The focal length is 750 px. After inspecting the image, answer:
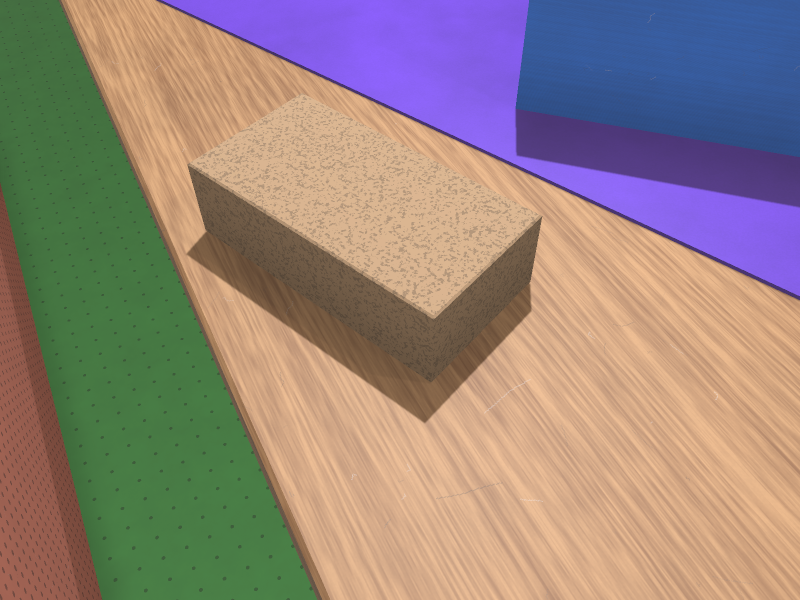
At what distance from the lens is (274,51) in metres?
0.416

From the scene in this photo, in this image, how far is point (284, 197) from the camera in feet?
0.925

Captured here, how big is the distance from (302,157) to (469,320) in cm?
9.5

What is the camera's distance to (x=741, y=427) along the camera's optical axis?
258mm

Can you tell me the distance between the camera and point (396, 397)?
267 mm

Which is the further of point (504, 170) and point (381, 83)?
point (381, 83)

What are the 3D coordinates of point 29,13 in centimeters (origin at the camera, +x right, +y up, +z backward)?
(-98.1, 75.8, -198.2)

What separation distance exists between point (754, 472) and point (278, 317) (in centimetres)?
17.7

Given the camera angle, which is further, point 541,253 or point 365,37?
point 365,37

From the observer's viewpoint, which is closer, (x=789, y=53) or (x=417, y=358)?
(x=417, y=358)

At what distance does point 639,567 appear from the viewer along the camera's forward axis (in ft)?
0.742

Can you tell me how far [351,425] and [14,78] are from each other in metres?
1.855

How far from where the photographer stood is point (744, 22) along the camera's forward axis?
31.5 centimetres

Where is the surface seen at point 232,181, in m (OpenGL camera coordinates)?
(-0.065, 0.046, -0.288)

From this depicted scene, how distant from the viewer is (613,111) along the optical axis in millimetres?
363

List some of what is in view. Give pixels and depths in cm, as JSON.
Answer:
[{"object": "box", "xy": [368, 230], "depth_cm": 27.0}]

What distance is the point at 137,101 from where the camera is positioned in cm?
38.9

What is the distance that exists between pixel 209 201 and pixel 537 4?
170 millimetres
